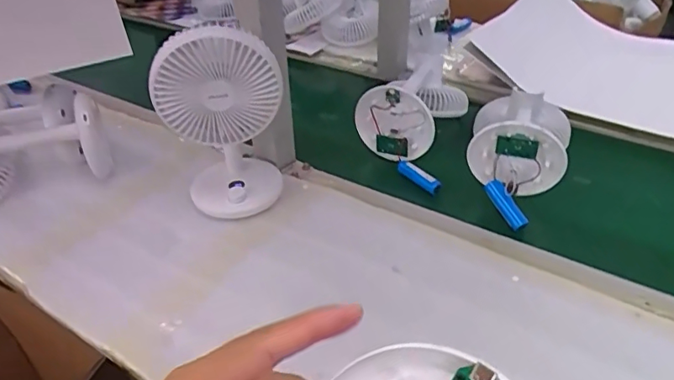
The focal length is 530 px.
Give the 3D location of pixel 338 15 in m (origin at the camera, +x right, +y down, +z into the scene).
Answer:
(0.002, -0.317, 0.966)

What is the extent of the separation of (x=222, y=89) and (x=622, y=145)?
55.3cm

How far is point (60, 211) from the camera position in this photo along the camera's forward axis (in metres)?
0.73

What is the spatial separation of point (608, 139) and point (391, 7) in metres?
0.37

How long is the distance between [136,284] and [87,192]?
0.25 meters

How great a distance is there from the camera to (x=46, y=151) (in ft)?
2.38

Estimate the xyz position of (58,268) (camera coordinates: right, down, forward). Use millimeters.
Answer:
(-323, 91, 616)

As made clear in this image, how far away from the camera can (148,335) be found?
0.52 m

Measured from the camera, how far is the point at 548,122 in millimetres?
736

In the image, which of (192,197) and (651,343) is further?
(192,197)

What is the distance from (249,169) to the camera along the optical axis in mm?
694

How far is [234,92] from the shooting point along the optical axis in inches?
21.03

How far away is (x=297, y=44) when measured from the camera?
110.2cm

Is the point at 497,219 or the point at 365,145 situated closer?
the point at 497,219

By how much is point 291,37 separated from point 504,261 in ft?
2.23

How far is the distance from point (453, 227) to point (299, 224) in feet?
0.58

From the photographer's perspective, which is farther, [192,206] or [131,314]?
[192,206]

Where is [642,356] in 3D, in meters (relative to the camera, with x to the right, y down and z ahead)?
(0.260, 0.142, 0.453)

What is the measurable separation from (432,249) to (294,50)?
0.67 meters

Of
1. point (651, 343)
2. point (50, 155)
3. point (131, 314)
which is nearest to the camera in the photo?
point (651, 343)

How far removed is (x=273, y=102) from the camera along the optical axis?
560 mm

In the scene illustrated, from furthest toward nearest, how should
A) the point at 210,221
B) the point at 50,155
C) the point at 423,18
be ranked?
the point at 423,18 > the point at 50,155 > the point at 210,221

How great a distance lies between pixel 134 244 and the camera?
2.135 feet
